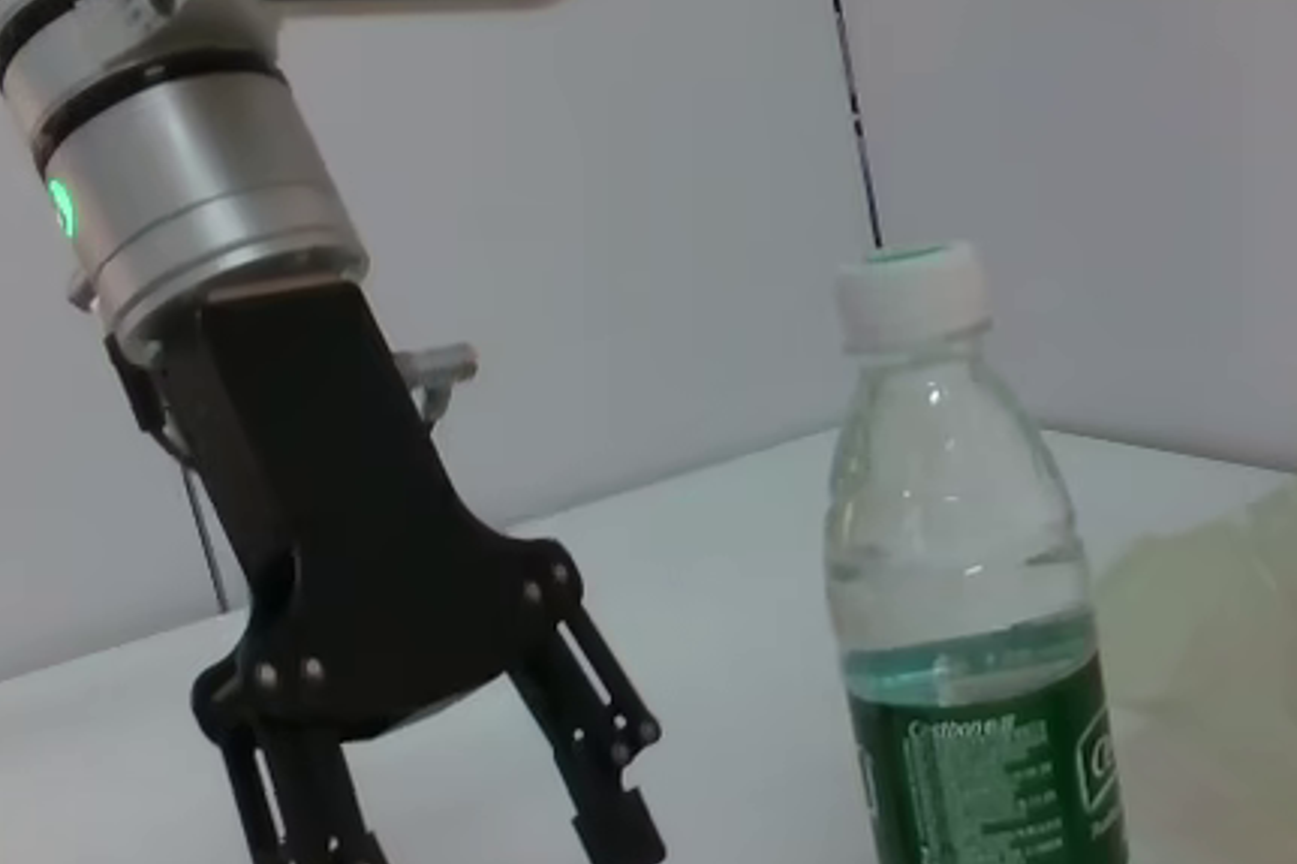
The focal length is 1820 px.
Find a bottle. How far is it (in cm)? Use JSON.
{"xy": [958, 564], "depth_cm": 39.5}
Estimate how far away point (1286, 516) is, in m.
0.572
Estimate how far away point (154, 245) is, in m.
0.358
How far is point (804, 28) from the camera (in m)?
1.000
